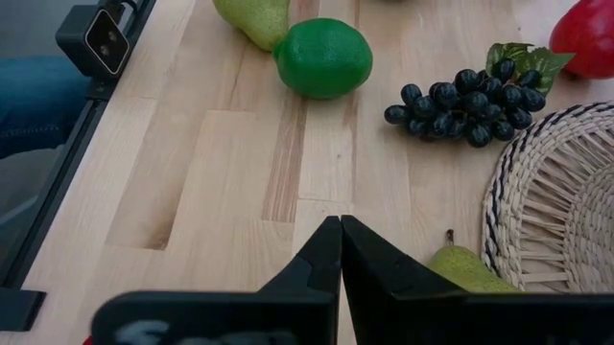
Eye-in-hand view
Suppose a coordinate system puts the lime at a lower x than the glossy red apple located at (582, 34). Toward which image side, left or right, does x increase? right
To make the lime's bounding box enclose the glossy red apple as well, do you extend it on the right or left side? right
